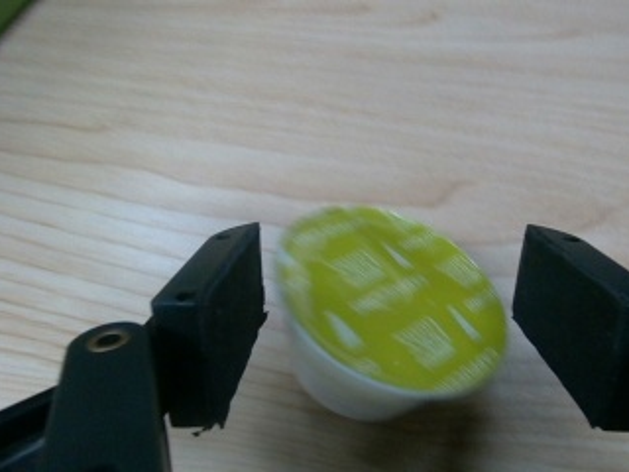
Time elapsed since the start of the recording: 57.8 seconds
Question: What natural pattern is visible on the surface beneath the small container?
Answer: Light wood grain

Question: Tell me how far into the scene pixel (99, 256) sits, measured from the camera. Use cm. No need to be exact.
Answer: 14 centimeters

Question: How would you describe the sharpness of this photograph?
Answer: The photograph is somewhat blurry, and the print on the small container is not sharp.

Question: Find the distance between pixel (264, 201) and the camera. Use cm. No need to be exact.
Answer: 15 centimeters

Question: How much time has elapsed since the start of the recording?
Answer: The time elapsed since the start of the recording is 57.8 seconds.

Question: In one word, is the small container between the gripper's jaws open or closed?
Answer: Closed

Question: Ranking pixel (547, 449) and the yellow-lidded capsule at pixel (394, 307) by distance from the camera, which comes out farther?
Answer: Pixel (547, 449)

